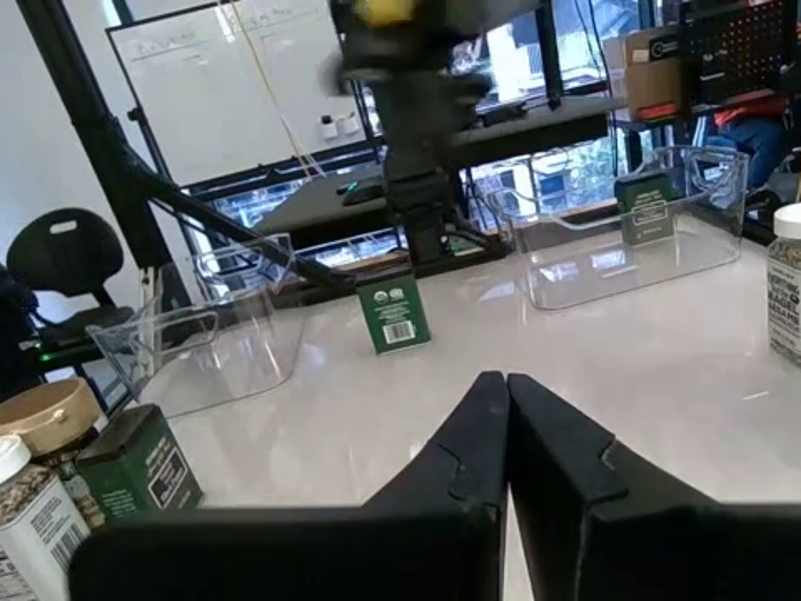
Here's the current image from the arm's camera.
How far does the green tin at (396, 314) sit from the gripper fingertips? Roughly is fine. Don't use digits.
four hundred thirty-five millimetres
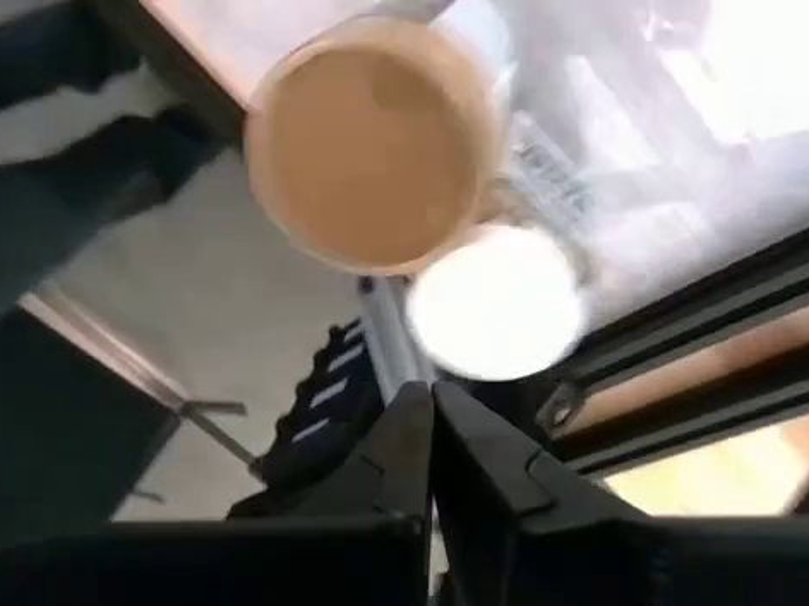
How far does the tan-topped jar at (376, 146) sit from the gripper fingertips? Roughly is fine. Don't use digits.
sixty-one millimetres
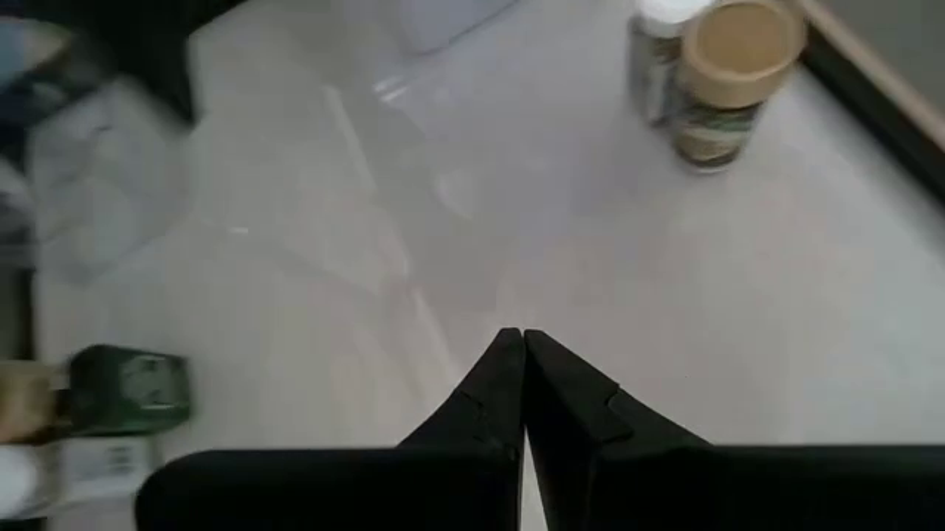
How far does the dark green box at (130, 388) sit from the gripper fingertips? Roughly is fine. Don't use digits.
three hundred sixty-four millimetres
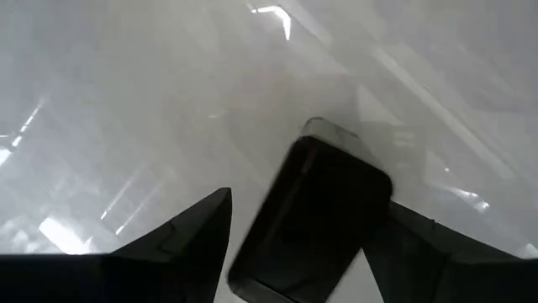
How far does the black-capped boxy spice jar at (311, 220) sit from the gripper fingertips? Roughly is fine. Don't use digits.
twenty-two millimetres
